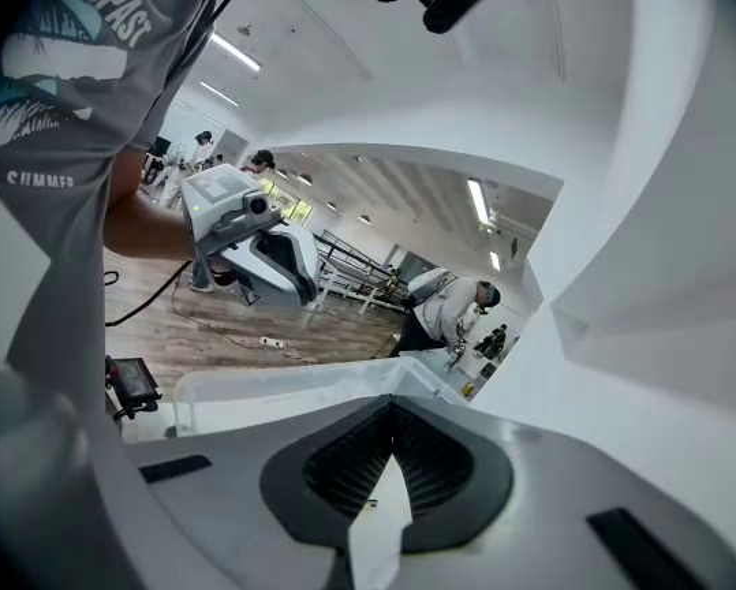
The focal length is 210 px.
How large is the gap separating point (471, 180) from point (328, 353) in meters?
2.804

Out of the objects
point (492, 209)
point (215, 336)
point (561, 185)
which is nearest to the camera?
point (561, 185)

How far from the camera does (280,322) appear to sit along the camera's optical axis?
2.372 meters

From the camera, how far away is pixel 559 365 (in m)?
0.535

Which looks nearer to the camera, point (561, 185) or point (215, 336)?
point (561, 185)

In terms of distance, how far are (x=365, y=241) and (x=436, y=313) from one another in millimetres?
3834

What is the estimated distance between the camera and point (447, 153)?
1160mm

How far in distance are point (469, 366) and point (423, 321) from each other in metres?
0.676

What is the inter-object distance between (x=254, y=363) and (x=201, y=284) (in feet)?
3.643

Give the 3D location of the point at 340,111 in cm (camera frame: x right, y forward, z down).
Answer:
(-41.6, 220.8, -239.2)

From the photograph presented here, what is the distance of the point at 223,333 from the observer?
65.40 inches

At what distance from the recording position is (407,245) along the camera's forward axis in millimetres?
4921

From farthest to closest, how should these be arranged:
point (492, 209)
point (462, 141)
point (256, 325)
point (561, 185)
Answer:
1. point (492, 209)
2. point (256, 325)
3. point (462, 141)
4. point (561, 185)

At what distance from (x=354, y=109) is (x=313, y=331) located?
9.150 ft

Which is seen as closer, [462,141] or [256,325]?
[462,141]

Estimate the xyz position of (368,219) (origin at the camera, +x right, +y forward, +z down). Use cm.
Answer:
(-2.2, 531.4, -200.5)

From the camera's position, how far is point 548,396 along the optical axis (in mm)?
464

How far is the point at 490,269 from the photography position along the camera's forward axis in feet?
13.029

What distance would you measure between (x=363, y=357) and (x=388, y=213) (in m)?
3.812

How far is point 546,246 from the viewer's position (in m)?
0.638

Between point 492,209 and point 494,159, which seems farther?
point 492,209

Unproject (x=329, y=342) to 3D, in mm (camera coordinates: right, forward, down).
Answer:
(-498, 2626, 604)

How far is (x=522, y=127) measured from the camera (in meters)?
0.828
